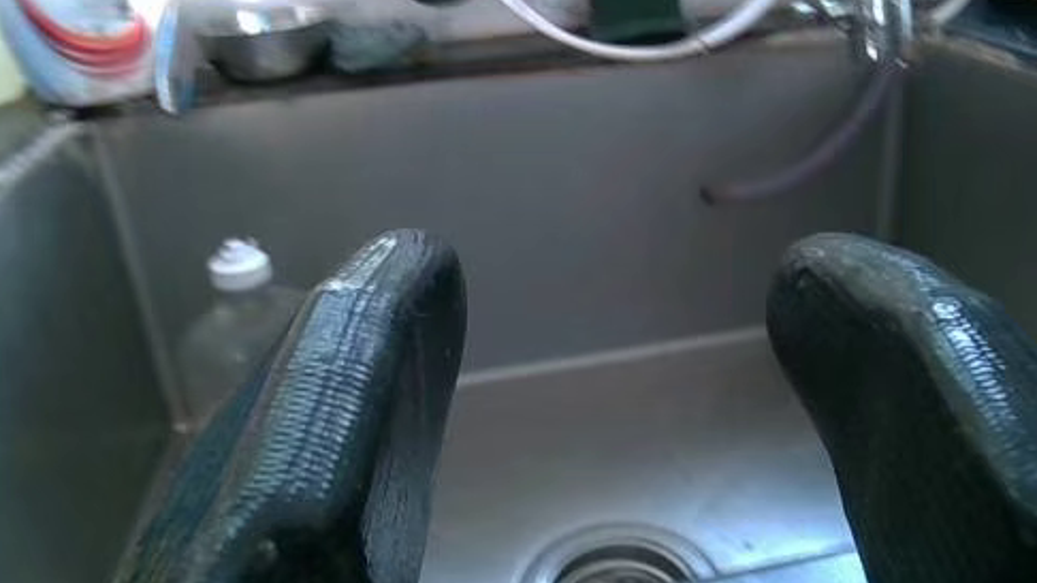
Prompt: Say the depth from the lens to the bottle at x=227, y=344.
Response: 17.5 in

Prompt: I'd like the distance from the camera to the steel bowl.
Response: 19.5 in

